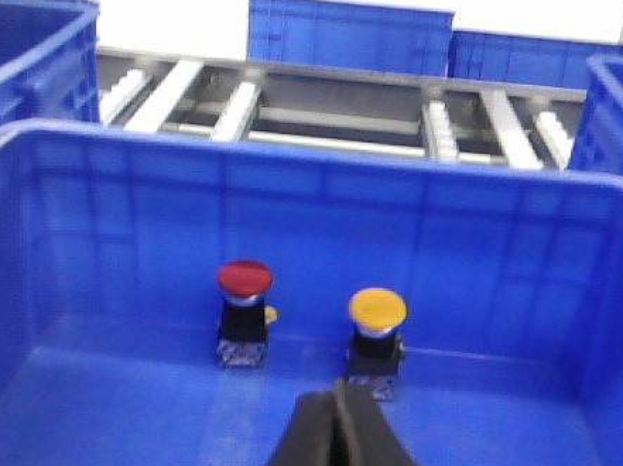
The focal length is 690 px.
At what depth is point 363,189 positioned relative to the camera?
459 millimetres

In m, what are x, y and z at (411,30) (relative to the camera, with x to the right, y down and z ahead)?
(0.180, -0.363, 1.251)

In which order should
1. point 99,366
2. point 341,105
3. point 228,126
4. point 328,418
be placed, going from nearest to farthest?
point 328,418 → point 99,366 → point 228,126 → point 341,105

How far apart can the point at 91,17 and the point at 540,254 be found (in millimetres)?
494

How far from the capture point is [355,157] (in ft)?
1.489

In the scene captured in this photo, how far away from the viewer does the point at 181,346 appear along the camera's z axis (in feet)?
1.686

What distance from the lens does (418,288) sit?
1.624ft

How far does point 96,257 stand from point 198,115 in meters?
0.612

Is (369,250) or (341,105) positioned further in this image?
(341,105)

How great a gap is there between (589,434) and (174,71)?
0.814m

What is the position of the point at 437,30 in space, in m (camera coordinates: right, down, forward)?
(0.225, -0.362, 1.247)

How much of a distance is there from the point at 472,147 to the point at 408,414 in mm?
709

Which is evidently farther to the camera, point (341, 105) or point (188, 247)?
point (341, 105)

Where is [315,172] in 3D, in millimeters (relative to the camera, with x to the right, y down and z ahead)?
(3, -39, 456)

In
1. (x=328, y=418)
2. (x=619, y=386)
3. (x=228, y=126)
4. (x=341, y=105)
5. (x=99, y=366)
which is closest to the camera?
(x=328, y=418)

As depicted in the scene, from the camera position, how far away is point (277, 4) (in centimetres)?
126.8

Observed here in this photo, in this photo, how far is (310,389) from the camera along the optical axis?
0.485 m

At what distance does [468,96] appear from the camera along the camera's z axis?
1103 mm

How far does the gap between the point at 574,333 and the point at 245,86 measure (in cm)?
73.8

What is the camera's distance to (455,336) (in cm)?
51.5

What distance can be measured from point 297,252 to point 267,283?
3.6 cm

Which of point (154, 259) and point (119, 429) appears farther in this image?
point (154, 259)

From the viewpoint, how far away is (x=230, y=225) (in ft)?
1.582
